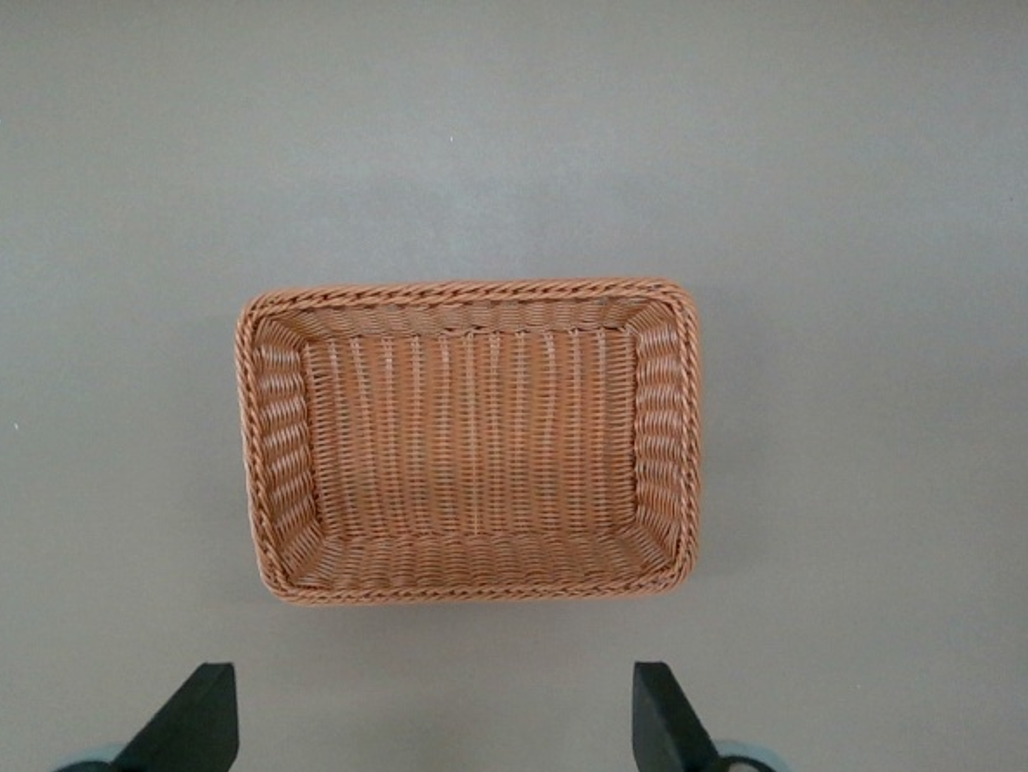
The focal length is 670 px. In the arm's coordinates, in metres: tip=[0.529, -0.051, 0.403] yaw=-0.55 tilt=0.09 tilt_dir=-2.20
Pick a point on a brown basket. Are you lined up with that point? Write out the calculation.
Brown basket: pixel (460, 441)
Spot straight below the gripper: (470, 410)
Gap right in the image: about -0.008 m
Gap up in the image: about -0.026 m
Image right, in the arm's axes = (cos(yaw), sin(yaw)) = (cos(-0.55), sin(-0.55)) = (0.853, -0.523)
Image up, in the arm's axes = (-sin(yaw), cos(yaw)) = (0.523, 0.853)
Move = gap right * image right + gap up * image up = -0.008 * (0.853, -0.523) + (-0.026) * (0.523, 0.853) = (-0.020, -0.018) m
Goal = tip + move = (0.529, -0.051) + (-0.020, -0.018) = (0.509, -0.069) m
Distance to move = sqrt((-0.020)^2 + (-0.018)^2) = 0.027 m
Lined up (within 0.02 m)? 0.027 >= 0.02, so no
